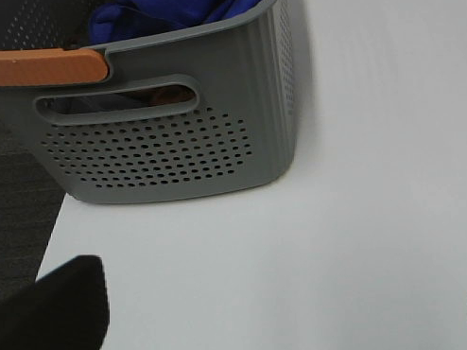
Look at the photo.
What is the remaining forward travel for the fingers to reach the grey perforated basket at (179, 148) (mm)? 268
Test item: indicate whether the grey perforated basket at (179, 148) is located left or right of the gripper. left
